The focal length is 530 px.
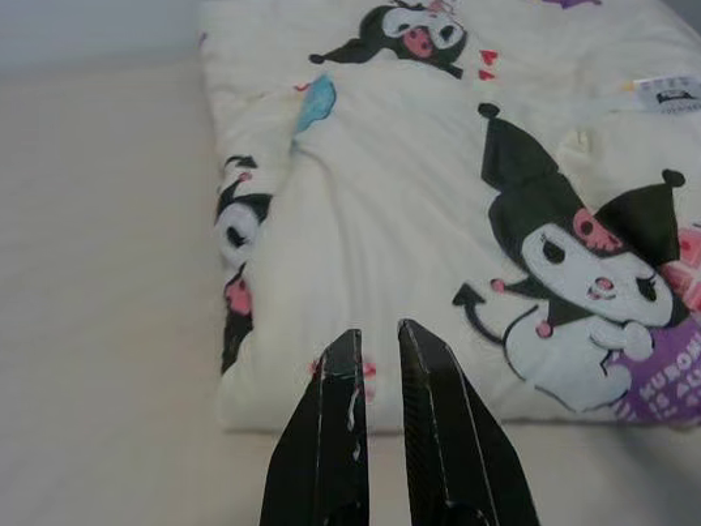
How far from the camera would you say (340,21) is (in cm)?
69.9

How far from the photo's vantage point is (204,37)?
0.70m

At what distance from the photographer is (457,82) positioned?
462 mm

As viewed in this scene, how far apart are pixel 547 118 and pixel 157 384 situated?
1.328 feet

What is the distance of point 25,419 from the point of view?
1.282ft

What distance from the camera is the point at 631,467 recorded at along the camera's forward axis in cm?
36.3

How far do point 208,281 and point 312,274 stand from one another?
0.522 ft

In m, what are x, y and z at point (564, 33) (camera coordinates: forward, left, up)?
(0.698, -0.280, 0.301)

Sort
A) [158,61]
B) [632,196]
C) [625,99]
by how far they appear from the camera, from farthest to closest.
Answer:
1. [158,61]
2. [625,99]
3. [632,196]

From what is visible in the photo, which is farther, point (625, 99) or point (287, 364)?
point (625, 99)

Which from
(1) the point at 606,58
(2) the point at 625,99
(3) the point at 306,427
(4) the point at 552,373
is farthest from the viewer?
(1) the point at 606,58

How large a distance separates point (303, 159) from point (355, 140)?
0.146ft

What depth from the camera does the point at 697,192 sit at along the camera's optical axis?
1.371ft

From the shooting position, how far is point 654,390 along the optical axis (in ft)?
1.14

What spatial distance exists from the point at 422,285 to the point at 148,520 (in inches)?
9.25

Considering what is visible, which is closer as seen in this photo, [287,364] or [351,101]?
[287,364]

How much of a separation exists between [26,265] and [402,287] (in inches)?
14.52

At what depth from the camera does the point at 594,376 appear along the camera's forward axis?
341mm

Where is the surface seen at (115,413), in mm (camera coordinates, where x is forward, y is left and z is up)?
(394, 176, -112)

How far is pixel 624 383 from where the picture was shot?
344 millimetres

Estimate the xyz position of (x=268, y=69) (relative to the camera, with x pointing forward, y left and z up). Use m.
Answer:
(0.643, 0.100, 0.235)

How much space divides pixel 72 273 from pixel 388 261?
0.31m

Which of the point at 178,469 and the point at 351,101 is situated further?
the point at 351,101
